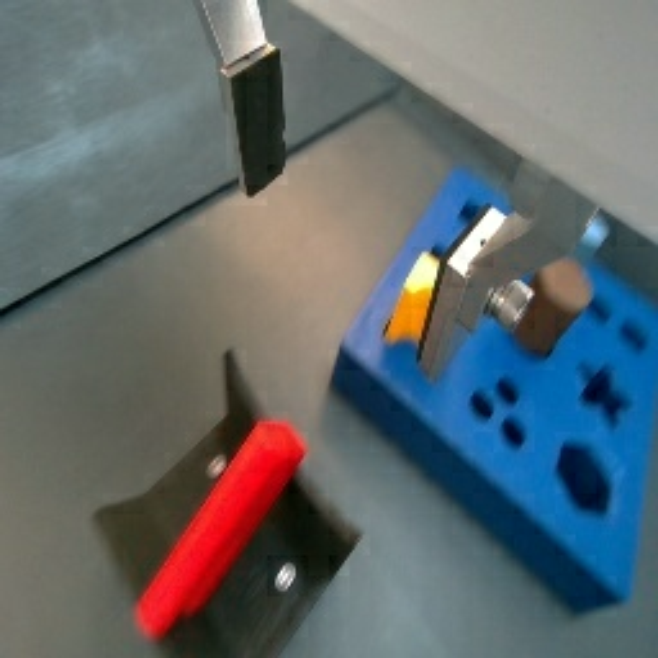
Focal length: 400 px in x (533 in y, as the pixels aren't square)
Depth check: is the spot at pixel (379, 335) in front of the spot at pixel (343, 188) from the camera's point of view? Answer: yes
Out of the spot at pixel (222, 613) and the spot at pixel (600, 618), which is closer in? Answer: The spot at pixel (222, 613) is nearer the lens.
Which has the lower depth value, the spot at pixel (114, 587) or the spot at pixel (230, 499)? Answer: The nearer one is the spot at pixel (230, 499).
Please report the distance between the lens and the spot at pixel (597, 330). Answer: Roughly 35.8 centimeters.
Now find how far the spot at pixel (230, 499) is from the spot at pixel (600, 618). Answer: 28.8 centimeters or so.
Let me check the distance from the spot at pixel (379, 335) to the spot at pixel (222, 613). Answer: Roughly 18.2 centimeters in a straight line.
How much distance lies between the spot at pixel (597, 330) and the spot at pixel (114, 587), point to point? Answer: It comes to 41.4 centimeters.
